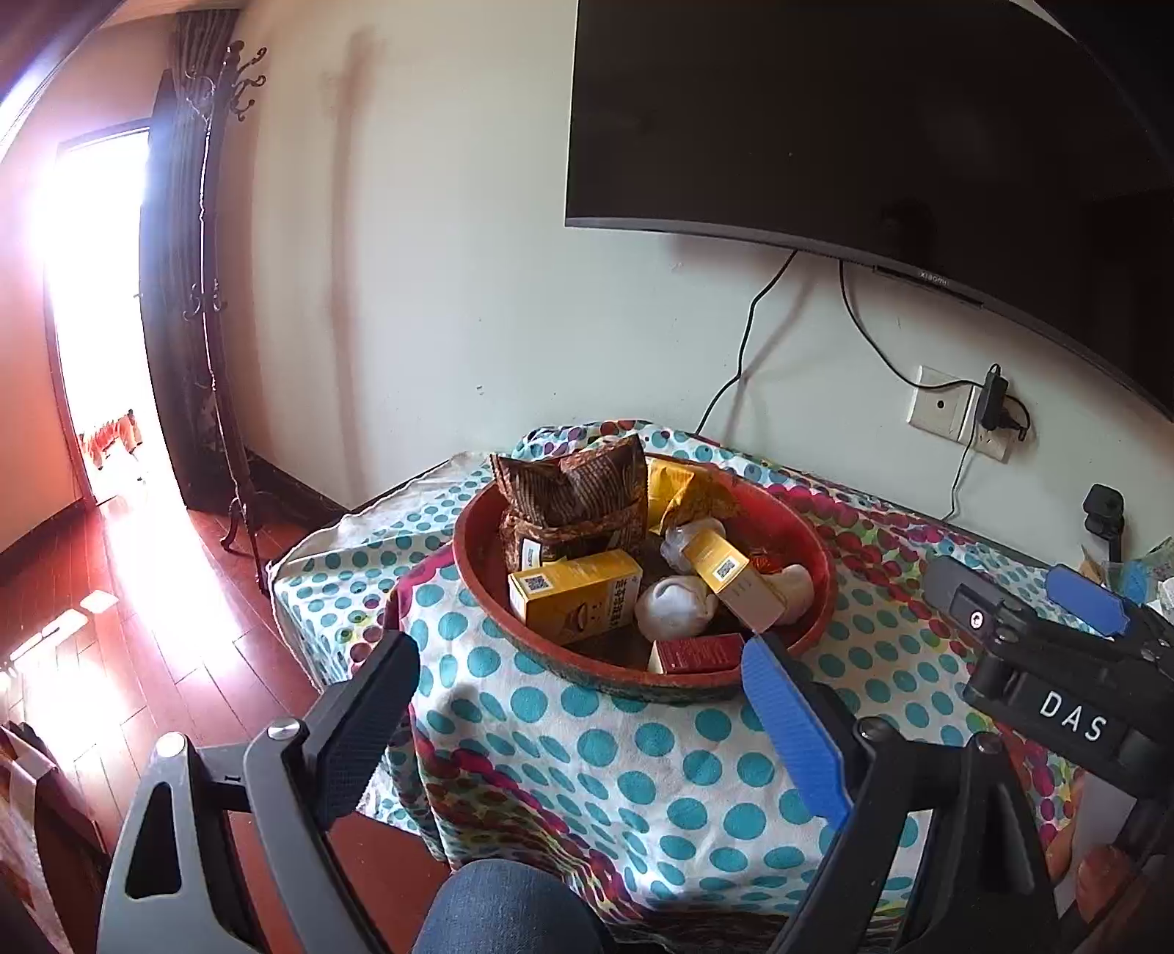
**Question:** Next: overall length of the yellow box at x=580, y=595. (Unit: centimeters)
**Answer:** close to 8.9 cm

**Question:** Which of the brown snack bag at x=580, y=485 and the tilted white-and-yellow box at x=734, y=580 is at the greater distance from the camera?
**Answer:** It would be the brown snack bag.

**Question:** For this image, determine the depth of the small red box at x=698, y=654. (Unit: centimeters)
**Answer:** Depth: 26.3 cm.

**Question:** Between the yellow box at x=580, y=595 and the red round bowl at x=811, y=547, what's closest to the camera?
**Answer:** The yellow box, by the look of it.

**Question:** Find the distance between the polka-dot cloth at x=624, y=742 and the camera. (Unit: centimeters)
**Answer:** The depth is 23.8 cm.

